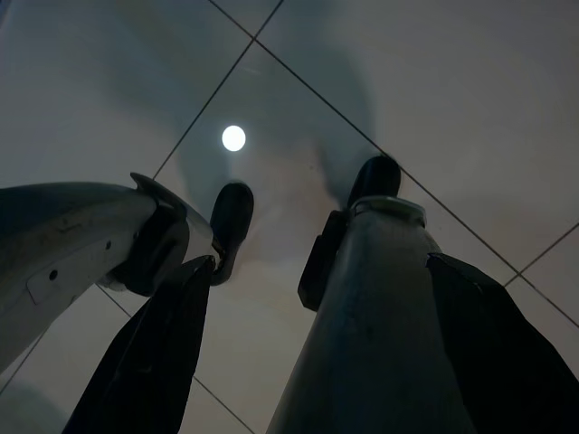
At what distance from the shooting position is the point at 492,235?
1.866ft

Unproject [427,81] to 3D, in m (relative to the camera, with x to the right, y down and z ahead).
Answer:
(0.211, -0.198, 0.554)

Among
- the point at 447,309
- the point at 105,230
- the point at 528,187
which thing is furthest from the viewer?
the point at 528,187

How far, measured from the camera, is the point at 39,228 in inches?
7.27

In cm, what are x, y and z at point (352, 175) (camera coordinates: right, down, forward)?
(10.2, -5.8, 59.1)

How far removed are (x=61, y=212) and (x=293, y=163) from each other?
43.3 cm

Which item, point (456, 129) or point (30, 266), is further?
point (456, 129)

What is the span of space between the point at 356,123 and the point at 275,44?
18.4cm

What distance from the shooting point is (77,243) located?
0.22 m

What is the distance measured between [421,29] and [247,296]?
0.52 m

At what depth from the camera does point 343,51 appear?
1.870 feet

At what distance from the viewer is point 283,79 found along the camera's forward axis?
593 millimetres

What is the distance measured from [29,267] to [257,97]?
489 mm

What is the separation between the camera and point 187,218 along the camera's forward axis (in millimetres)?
344

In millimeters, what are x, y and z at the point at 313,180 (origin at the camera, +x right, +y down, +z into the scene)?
(40, -52, 606)

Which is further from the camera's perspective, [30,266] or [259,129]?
[259,129]

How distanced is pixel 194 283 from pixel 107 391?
3.3 centimetres

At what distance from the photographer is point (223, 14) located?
1.963 ft

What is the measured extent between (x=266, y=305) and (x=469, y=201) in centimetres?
38.0

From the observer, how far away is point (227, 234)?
59.1 cm

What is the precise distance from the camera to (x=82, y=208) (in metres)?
0.23

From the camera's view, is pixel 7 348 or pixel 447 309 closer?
pixel 447 309

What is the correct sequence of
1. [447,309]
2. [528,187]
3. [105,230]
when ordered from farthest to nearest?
[528,187], [105,230], [447,309]
